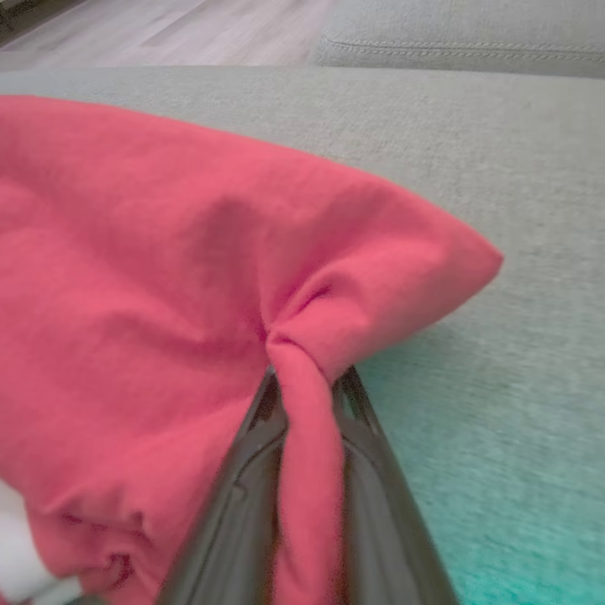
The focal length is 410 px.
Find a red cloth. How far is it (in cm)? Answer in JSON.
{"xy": [63, 261], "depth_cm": 10.9}
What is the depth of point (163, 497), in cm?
7.6
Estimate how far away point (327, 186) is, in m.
0.094
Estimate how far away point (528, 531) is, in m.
0.083
